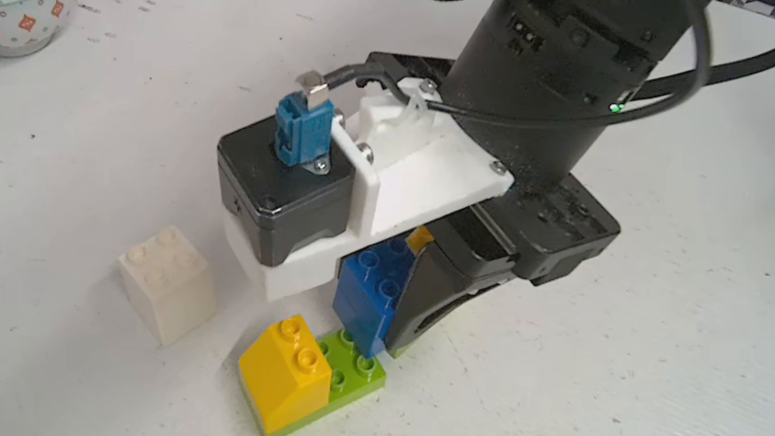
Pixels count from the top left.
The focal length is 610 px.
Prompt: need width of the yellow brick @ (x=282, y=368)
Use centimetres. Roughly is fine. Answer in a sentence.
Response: The real width of the yellow brick @ (x=282, y=368) is roughly 4 cm.

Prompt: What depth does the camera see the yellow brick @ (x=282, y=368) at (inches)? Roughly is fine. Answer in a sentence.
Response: The yellow brick @ (x=282, y=368) is at a depth of 10 in.

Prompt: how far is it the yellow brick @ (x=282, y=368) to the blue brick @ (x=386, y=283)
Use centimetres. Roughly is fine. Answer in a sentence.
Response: The distance separating the yellow brick @ (x=282, y=368) and the blue brick @ (x=386, y=283) is roughly 6 cm.

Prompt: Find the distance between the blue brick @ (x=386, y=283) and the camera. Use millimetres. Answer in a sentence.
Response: From the viewpoint of this photo, the blue brick @ (x=386, y=283) is 267 mm away.

